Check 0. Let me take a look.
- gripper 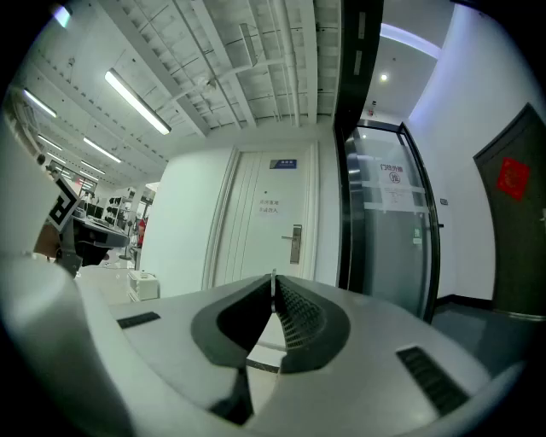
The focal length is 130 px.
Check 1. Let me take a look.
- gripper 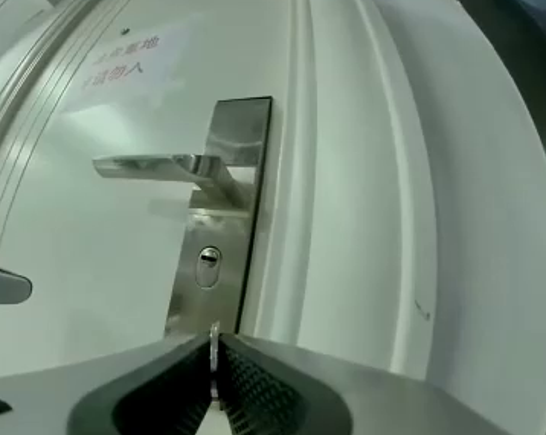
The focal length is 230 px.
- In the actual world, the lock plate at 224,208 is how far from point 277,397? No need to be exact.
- Roughly 0.18 m.
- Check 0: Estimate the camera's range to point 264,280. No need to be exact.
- It's roughly 0.09 m from the lens.
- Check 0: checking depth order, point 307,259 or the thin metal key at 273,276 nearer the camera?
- The thin metal key at 273,276, I think.
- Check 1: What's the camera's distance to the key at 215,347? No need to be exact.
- Its depth is about 0.09 m.
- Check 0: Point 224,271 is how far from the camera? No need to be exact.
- Point 224,271 sits about 1.11 m away.
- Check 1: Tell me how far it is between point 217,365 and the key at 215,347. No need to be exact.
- I get 0.01 m.
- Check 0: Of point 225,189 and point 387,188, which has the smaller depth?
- Point 387,188 is the nearer one.
